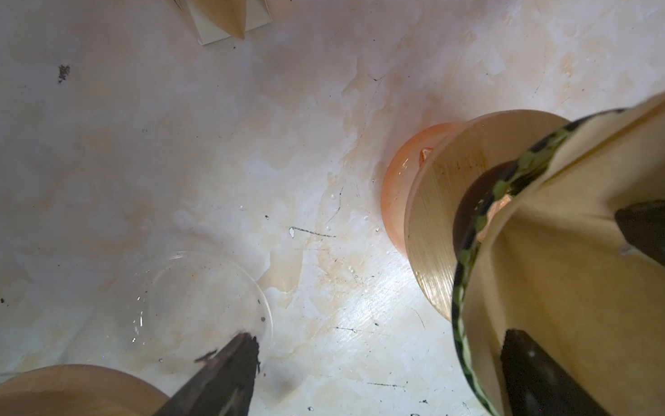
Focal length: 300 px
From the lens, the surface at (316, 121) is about 0.219 m away.
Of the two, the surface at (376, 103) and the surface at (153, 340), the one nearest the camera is the surface at (376, 103).
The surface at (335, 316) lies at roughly 0.254 m from the camera.
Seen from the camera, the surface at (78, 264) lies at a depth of 0.257 m.
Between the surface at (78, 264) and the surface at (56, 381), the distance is 0.148 m.
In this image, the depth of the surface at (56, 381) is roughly 0.136 m.
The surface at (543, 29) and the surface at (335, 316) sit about 0.258 m from each other.
